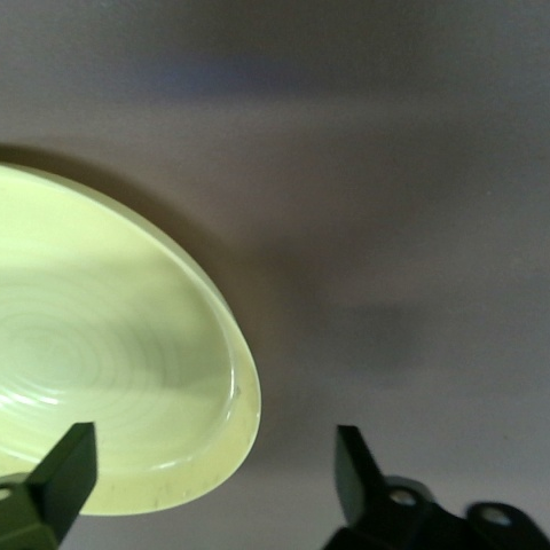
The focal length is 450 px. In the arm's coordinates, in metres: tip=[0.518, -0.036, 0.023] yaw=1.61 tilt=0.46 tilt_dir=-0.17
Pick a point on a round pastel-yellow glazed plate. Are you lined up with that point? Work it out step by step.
Round pastel-yellow glazed plate: at (52, 344)
Spot straight below the gripper: (229, 385)
Error right in the picture: about -0.074 m
Error up in the picture: about 0.016 m
Picture right, in the arm's axes = (cos(yaw), sin(yaw)) = (cos(1.61), sin(1.61)) = (-0.039, 0.999)
Picture up, in the arm's axes = (-sin(yaw), cos(yaw)) = (-0.999, -0.039)
Move = error right * picture right + error up * picture up = -0.074 * (-0.039, 0.999) + 0.016 * (-0.999, -0.039) = (-0.013, -0.075) m
Goal = tip + move = (0.518, -0.036) + (-0.013, -0.075) = (0.505, -0.111) m
Distance to move = sqrt((-0.013)^2 + (-0.075)^2) = 0.076 m
Lined up (within 0.02 m)? 0.076 >= 0.02, so no
